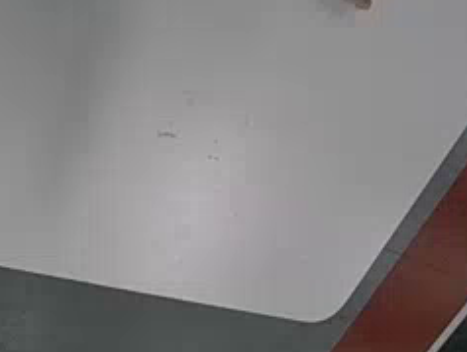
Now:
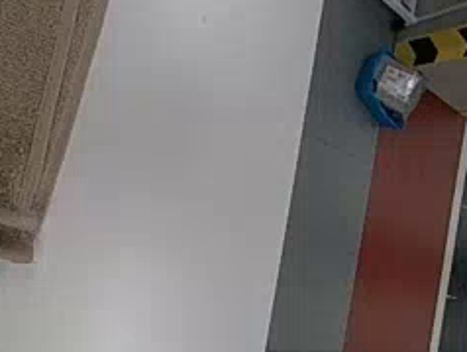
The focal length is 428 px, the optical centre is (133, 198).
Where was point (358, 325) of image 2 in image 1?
[426, 237]
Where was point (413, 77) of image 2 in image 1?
out of view
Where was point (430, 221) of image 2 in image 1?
out of view
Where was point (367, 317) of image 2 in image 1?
[439, 234]
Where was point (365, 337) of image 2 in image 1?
[428, 250]
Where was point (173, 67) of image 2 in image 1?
out of view
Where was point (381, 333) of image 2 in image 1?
[445, 252]
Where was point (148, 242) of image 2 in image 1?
[423, 28]
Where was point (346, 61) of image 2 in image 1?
out of view
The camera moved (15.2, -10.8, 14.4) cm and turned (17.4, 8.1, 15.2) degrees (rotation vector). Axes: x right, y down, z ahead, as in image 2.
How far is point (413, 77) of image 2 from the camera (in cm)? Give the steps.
Same point in image 1: out of view, so can't triangulate
Estimated depth ~ 173.2 cm
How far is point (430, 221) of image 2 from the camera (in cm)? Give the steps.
Same point in image 1: out of view, so can't triangulate
Estimated depth ~ 219.7 cm
